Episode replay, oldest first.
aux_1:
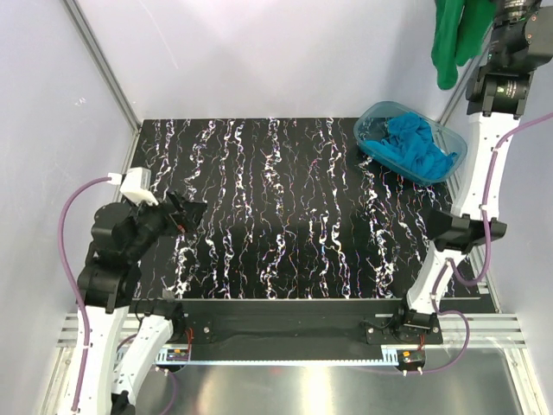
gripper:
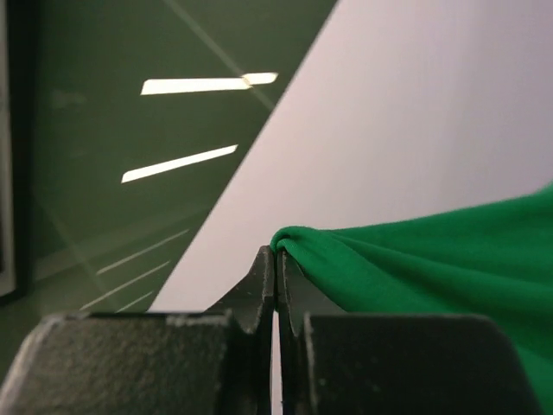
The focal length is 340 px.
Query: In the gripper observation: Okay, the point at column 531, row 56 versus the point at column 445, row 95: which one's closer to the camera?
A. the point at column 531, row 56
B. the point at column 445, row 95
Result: A. the point at column 531, row 56
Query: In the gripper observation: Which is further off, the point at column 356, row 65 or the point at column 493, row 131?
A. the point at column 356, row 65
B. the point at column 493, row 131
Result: A. the point at column 356, row 65
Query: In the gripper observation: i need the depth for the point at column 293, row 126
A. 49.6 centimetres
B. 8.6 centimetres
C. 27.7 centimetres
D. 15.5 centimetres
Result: A. 49.6 centimetres
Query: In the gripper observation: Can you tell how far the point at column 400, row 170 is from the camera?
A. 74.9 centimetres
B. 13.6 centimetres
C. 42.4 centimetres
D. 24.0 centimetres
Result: C. 42.4 centimetres
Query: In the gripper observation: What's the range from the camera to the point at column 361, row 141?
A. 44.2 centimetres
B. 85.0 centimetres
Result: A. 44.2 centimetres
